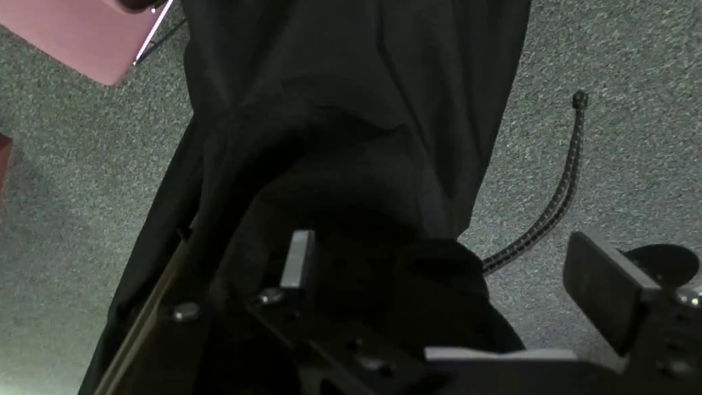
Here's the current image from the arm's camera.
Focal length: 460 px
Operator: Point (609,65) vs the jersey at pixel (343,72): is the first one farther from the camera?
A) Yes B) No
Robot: A) Yes
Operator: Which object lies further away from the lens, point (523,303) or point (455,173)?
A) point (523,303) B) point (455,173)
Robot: A) point (523,303)
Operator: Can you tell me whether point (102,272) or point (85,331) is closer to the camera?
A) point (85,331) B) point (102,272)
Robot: B) point (102,272)
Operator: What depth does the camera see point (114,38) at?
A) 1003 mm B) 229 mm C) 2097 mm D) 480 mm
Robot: A) 1003 mm
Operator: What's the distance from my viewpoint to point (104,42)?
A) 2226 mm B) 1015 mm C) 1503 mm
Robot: B) 1015 mm
